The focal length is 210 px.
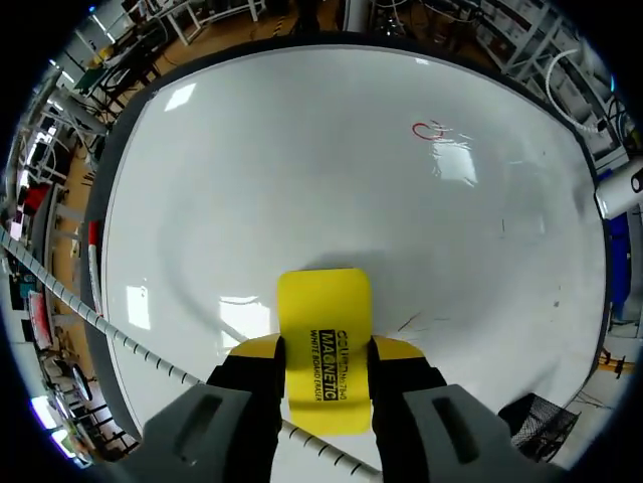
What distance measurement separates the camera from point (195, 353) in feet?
0.453

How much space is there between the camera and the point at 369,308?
0.361 feet

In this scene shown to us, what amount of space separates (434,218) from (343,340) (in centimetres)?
11.0

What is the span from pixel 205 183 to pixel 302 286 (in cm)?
12.7

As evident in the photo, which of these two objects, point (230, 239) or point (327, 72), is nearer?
point (230, 239)

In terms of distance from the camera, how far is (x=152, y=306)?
0.473ft

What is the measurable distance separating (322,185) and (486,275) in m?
0.154

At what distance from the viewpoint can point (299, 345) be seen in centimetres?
10.7

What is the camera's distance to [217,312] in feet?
0.468

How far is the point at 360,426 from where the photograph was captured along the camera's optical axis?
0.314ft

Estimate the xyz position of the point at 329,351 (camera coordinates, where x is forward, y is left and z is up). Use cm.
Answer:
(10.6, -0.1, -5.7)

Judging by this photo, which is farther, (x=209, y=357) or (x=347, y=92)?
(x=347, y=92)

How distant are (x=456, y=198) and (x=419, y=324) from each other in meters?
0.105

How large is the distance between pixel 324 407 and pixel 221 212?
6.15 inches

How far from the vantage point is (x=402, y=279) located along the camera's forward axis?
0.142 meters

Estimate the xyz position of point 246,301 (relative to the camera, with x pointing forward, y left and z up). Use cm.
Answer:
(14.3, 5.8, -4.0)

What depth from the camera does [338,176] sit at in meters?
0.153

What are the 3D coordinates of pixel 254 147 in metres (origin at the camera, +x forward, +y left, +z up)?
(0.159, 0.061, 0.084)

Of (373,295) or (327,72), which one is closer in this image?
(373,295)

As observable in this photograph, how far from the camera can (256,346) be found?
0.309ft

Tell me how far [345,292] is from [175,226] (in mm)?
156
